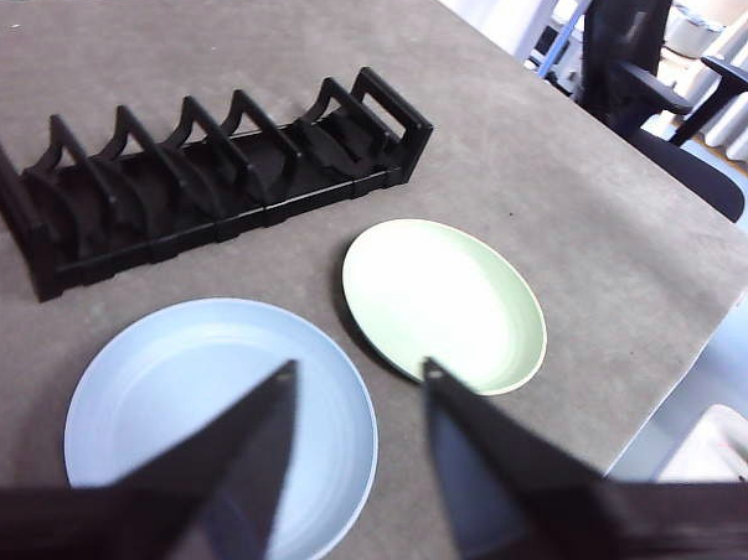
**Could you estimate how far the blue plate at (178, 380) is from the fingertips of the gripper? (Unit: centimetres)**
Straight-line range from the fingertips to the blue plate at (178, 380): 31.2 centimetres.

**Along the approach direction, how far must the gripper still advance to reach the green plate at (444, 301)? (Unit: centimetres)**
Ignoring sideways offset, the green plate at (444, 301) is ahead of the fingertips along the tool axis by 39.0 centimetres.

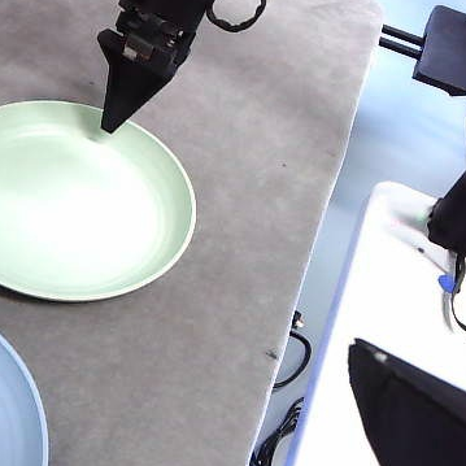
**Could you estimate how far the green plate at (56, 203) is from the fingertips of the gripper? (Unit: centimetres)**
Straight-line range from the fingertips to the green plate at (56, 203): 35.1 centimetres.

